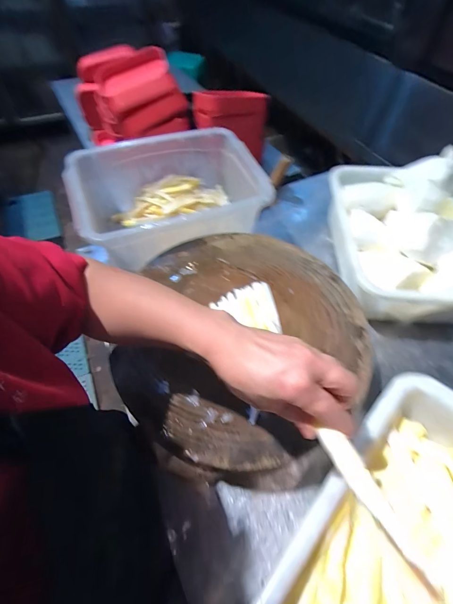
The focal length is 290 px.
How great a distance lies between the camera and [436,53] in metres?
1.038

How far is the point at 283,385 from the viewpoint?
0.741ft

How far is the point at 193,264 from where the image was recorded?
21.36 inches

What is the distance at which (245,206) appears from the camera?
0.555 metres

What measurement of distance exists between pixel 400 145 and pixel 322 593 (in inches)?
78.98

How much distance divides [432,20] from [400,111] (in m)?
0.533

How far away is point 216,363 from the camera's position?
0.808 ft

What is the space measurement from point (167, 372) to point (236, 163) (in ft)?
1.753

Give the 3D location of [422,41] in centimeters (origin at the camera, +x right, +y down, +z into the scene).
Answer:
(68.8, -91.6, 101.5)

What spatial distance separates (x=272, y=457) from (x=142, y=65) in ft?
3.330

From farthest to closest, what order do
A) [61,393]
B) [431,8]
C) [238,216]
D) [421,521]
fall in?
[431,8]
[238,216]
[421,521]
[61,393]

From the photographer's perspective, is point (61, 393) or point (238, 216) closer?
point (61, 393)

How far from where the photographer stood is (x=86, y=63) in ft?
2.814

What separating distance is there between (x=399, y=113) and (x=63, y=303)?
185.7cm

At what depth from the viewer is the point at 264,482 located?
436 mm

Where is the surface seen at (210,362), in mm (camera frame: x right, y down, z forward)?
(-14, 52, 249)

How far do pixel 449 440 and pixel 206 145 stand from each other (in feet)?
2.381

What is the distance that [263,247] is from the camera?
55.8 cm

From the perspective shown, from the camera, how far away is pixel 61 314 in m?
0.279

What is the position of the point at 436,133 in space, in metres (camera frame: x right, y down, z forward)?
(1.098, -0.881, 1.506)

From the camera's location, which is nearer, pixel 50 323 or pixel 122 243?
pixel 50 323

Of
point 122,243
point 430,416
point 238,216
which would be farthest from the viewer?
point 238,216

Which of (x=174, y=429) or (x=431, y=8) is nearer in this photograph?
(x=174, y=429)
